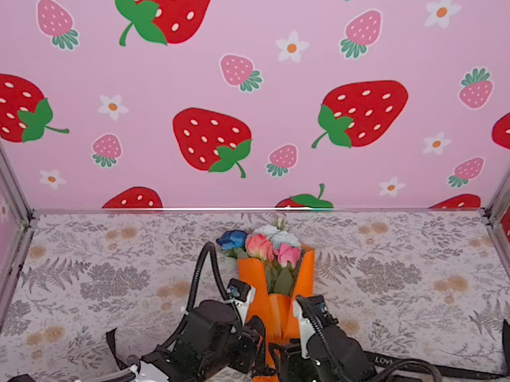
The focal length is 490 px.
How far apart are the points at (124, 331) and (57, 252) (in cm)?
28.6
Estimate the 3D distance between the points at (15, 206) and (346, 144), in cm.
81.9
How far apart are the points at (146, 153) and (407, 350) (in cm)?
72.2
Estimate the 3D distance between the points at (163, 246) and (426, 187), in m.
0.669
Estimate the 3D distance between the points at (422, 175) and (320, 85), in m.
0.365
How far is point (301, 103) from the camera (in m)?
1.060
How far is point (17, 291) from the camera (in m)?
1.097
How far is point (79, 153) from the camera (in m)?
1.147
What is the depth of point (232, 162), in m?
1.176
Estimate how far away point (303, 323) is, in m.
0.774
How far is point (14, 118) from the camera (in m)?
1.077
